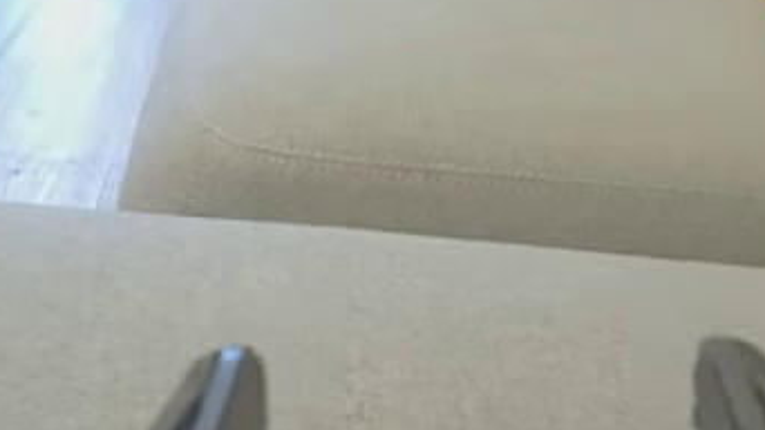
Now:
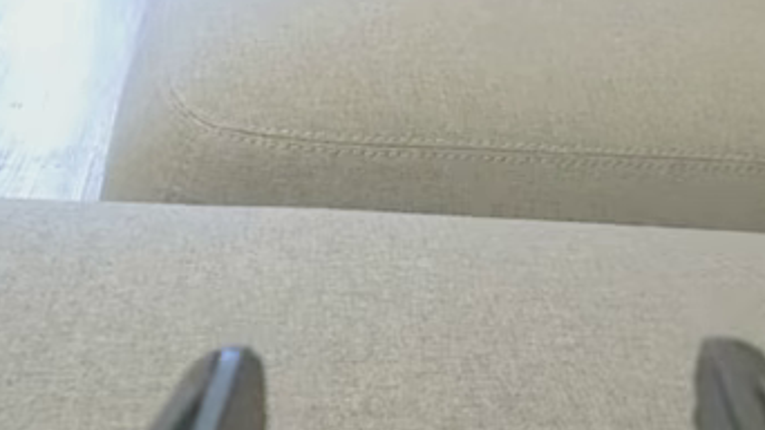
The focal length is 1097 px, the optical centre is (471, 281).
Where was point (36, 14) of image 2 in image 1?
[59, 22]
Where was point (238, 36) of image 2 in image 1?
[256, 58]
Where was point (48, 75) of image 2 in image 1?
[68, 82]
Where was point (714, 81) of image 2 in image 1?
[709, 119]
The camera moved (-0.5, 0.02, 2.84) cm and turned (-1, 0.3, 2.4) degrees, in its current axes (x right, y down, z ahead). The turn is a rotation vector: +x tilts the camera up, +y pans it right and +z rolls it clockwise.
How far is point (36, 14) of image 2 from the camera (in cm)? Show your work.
In image 1: (59, 22)
Lens distortion: small
Without the rotation = (59, 22) rotated by (1, -0.3, -2.4) degrees = (40, 19)
Parallax in y = 19 − 14 = 5 px, too small to triangulate
Estimated depth ≈ 164.0 cm
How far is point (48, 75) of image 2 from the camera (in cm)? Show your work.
In image 1: (68, 82)
Lens distortion: small
Without the rotation = (68, 82) rotated by (1, -0.3, -2.4) degrees = (52, 79)
Parallax in x = 52 − 48 = 4 px, too small to triangulate
Estimated depth ≈ 145.9 cm
